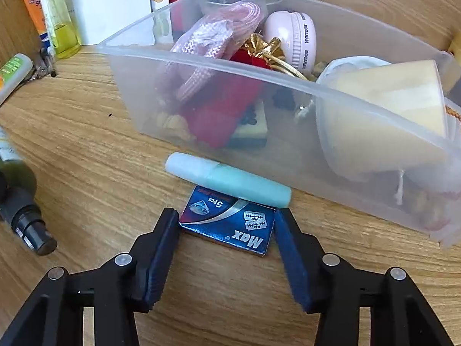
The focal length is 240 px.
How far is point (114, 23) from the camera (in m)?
0.25
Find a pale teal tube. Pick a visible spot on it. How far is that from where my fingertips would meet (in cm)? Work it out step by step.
Where the fingertips would meet: pixel (227, 221), depth ~ 12.9 cm
Pale teal tube: pixel (221, 177), depth ~ 12.7 cm
Ahead = object depth - fingertip depth = 12.7 - 12.9 = -0.2 cm
Right of the fingertips ~ -0.3 cm
Down from the fingertips ~ -2.5 cm
Straight-line distance = sqrt(ahead**2 + right**2 + down**2) = sqrt((-0.2)**2 + (-0.3)**2 + (-2.5)**2) = 2.5 cm
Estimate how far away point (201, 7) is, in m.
0.19
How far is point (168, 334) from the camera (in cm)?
8.8
